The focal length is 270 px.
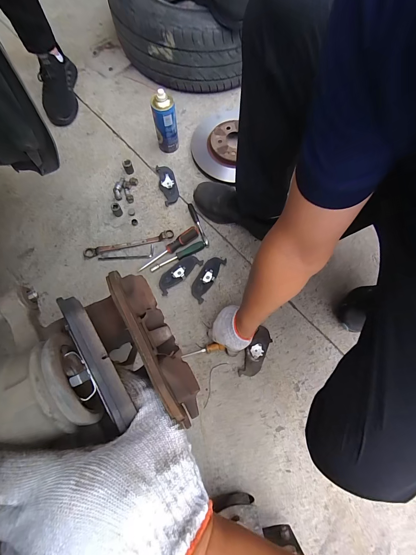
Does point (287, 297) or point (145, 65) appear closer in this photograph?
point (287, 297)

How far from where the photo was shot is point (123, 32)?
2.790 feet

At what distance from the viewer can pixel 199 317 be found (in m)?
0.721

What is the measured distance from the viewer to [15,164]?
0.463 meters

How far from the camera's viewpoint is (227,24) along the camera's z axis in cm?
72.2

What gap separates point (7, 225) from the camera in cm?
80.1

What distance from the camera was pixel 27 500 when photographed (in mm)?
142

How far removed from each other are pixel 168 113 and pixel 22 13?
49.8cm

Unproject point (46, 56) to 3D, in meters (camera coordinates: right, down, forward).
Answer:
(-0.495, -0.677, 0.827)

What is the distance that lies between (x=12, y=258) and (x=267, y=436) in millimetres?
831

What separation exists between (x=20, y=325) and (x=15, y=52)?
129.7 cm

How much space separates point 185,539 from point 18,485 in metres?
0.095

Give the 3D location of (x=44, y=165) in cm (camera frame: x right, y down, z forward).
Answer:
(-27.6, -19.0, 45.6)

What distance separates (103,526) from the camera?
14.2 centimetres

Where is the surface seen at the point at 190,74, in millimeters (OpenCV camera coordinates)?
(-54, -643, 852)

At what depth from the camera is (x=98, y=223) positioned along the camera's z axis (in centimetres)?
79.5

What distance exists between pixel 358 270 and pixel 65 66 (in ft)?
3.693

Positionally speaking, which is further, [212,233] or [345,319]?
[212,233]

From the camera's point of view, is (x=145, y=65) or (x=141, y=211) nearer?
(x=141, y=211)

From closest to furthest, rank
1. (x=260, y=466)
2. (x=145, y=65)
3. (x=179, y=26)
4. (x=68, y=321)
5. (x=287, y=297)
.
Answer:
(x=68, y=321)
(x=287, y=297)
(x=260, y=466)
(x=179, y=26)
(x=145, y=65)

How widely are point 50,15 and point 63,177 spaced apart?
74.9cm

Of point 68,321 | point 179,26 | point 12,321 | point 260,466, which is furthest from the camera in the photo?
point 179,26

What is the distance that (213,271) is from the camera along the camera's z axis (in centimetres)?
73.2
